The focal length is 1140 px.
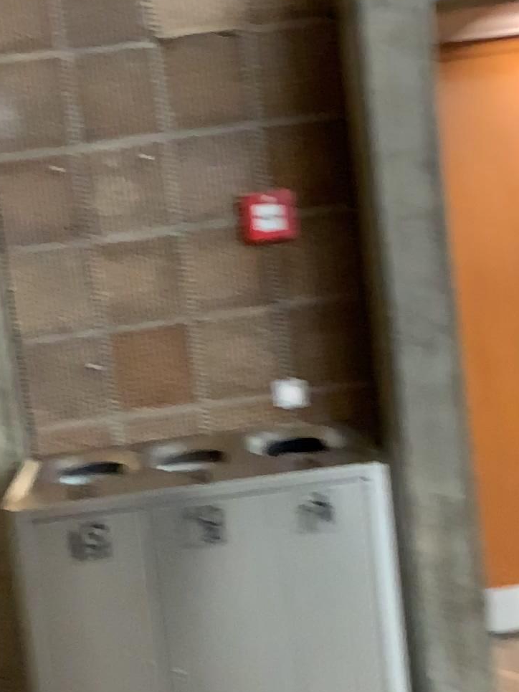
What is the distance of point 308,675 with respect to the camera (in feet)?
9.04

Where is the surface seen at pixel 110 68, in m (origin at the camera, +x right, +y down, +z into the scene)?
(-0.41, -0.76, 3.12)

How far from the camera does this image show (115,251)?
3.18 meters

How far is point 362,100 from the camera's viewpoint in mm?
2860

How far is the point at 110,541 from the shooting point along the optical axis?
2.66 meters

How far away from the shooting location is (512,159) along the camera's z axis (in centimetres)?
396

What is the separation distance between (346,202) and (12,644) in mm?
1547

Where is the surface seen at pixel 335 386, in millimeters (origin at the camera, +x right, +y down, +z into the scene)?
(218, 114, 3261)

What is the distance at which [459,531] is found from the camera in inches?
119

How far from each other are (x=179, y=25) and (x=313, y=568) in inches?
59.4

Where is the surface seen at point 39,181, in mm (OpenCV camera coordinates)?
(-608, -455, 3135)

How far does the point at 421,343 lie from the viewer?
2.93 meters

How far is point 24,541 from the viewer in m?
2.64

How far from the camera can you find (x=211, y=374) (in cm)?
324
